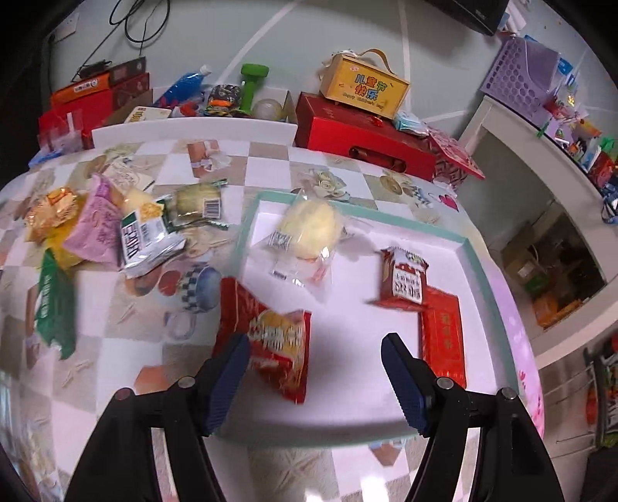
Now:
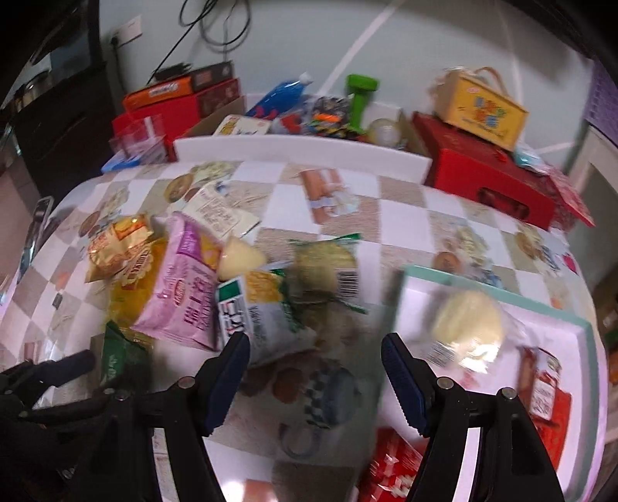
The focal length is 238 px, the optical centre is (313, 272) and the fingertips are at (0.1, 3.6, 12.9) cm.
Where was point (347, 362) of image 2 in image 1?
[213, 263]
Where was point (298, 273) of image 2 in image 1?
[177, 204]
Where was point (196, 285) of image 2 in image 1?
[107, 216]
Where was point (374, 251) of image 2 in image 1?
[239, 190]
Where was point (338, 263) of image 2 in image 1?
[206, 195]
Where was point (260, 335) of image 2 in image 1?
[147, 240]
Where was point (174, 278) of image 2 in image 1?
[92, 210]
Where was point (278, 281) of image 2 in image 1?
[161, 207]
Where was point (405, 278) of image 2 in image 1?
[257, 202]
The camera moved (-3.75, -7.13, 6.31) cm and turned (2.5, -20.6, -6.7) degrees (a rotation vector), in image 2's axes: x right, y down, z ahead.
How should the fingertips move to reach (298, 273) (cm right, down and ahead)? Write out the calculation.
Same point in image 1: (177, 204)
Lens distortion: too large to triangulate
Depth: about 18.6 cm
Right of the camera = (x - centre x) * depth / focal length = (298 - 313) * 18.6 / 238 = -1.2 cm
Down from the camera = (y - centre y) * depth / focal length = (273 - 272) * 18.6 / 238 = 0.1 cm
Offset = (right, down, depth) - fingertips = (-1.2, 0.1, 18.6) - (0.1, 3.6, 12.9) = (-1.3, -3.5, 5.7) cm
Is that point where the fingertips would close? no
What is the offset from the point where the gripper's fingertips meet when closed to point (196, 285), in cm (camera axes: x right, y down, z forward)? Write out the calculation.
Same point in image 1: (107, 216)
Lens distortion: too large to triangulate
Depth: about 14.9 cm
Right of the camera: about -8.0 cm
Down from the camera: about 0.9 cm
Offset = (right, down, depth) - fingertips = (-8.0, 0.9, 14.9) - (0.1, 3.6, 12.9) = (-8.1, -2.7, 2.0) cm
Is that point where the fingertips would close? no
